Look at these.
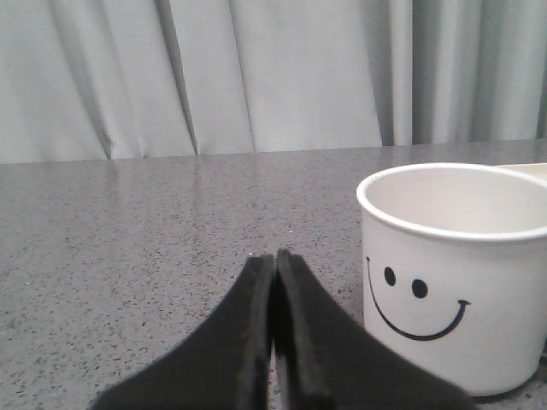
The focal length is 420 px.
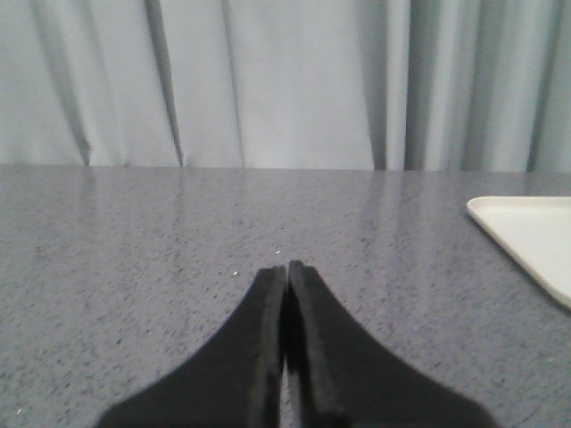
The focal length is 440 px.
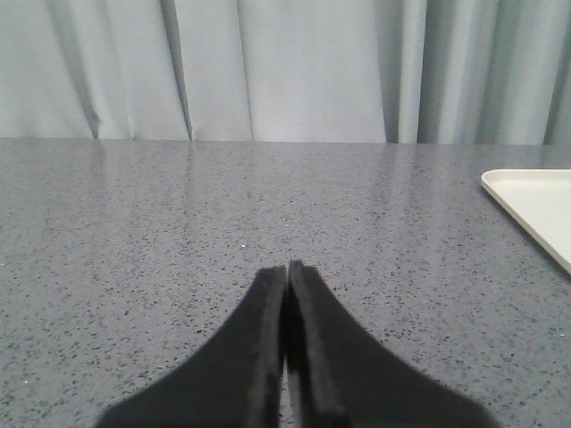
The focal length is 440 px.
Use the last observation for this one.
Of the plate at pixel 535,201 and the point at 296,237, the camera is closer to the point at 296,237.
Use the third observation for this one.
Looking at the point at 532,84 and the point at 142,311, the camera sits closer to the point at 142,311.
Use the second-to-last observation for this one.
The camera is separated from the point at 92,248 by 36.5 cm.
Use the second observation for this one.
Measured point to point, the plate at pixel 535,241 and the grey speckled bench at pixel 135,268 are 33.2 cm apart.
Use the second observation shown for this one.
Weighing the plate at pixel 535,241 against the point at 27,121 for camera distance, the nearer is the plate at pixel 535,241.
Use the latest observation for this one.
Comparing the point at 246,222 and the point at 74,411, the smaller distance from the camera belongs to the point at 74,411.
